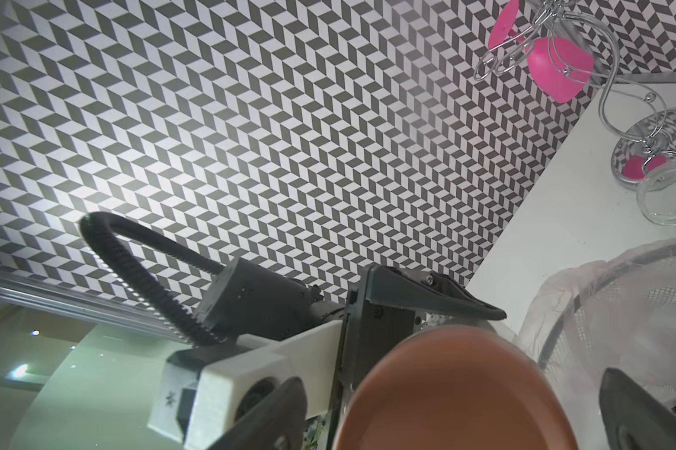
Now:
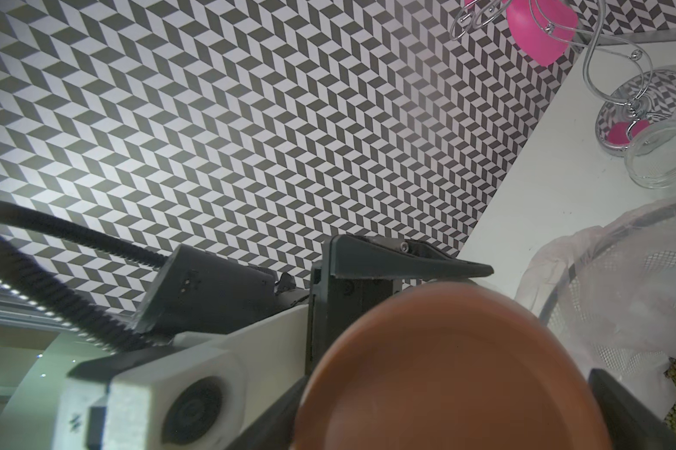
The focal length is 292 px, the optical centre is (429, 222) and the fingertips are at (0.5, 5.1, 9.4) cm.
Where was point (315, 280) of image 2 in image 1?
[351, 301]
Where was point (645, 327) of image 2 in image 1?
[650, 361]
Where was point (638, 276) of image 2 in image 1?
[641, 310]
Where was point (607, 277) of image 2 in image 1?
[610, 309]
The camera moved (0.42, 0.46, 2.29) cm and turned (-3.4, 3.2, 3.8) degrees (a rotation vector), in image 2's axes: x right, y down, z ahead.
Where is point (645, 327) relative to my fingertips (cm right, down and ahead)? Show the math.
In image 1: (650, 361)
Lens distortion: small, but non-square pixels can throw off triangulation
Depth by eye ≈ 26.0 cm
Right of the camera ≈ 19.3 cm
Down from the camera ≈ 8.8 cm
From the fingertips = (right, down, depth) - fingertips = (19.3, 8.8, 26.0) - (0.5, 5.1, 9.4) = (18.8, 3.7, 16.6) cm
Would closing now pinch that exact spot? no
